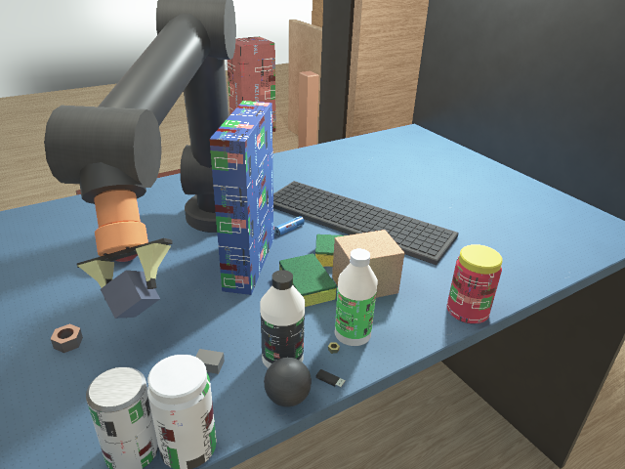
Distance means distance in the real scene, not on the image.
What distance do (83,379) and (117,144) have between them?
1.162ft

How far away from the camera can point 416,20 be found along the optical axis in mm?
2449

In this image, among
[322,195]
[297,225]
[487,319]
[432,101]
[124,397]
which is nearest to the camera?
[124,397]

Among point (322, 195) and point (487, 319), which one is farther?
point (322, 195)

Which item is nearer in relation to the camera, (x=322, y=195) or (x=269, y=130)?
(x=269, y=130)

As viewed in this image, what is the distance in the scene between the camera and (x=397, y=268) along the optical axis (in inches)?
35.89

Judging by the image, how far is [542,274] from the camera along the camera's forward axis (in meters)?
1.012

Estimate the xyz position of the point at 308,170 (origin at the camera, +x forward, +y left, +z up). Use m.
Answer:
(1.388, 0.012, 0.174)

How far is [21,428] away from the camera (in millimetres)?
679

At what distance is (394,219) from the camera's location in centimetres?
114.4

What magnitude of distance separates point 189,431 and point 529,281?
0.700m

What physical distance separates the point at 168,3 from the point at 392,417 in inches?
55.60

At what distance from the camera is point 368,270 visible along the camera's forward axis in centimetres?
77.4

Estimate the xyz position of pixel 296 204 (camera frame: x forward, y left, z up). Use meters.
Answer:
(1.188, 0.037, 0.069)

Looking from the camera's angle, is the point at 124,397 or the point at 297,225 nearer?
the point at 124,397

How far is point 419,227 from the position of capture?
1.118 m

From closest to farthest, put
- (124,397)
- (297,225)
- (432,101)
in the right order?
(124,397)
(297,225)
(432,101)

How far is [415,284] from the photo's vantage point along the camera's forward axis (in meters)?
0.970

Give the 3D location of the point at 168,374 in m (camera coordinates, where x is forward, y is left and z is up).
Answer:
(0.589, 0.166, -0.161)

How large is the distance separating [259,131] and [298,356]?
0.372 m

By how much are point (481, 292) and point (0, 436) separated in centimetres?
72.5

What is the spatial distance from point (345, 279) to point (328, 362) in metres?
0.134

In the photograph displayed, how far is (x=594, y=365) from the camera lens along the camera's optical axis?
4.514 feet
